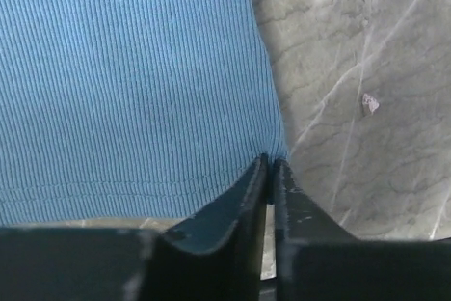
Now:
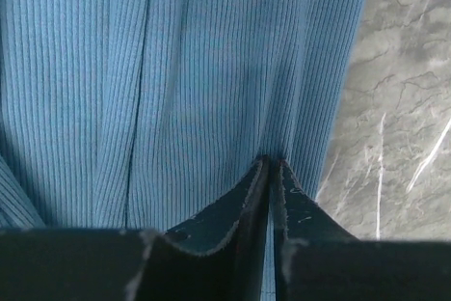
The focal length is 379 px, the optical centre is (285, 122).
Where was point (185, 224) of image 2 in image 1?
on the gripper
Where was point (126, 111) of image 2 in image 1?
out of view
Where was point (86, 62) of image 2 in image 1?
out of view
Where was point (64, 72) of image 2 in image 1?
out of view
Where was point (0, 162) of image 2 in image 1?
out of view
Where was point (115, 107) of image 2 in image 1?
out of view
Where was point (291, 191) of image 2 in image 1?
on the gripper
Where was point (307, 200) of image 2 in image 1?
on the gripper
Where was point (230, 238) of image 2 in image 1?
on the gripper
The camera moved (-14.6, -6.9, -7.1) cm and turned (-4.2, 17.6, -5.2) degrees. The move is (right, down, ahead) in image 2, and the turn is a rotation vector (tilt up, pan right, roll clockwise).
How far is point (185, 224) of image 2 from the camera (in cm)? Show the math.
Match in image 1: it moves with the camera, so can't triangulate
Depth by eye: about 8.2 cm
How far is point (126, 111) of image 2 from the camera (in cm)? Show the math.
Match in image 1: out of view, so can't triangulate
Depth by eye: about 12.3 cm
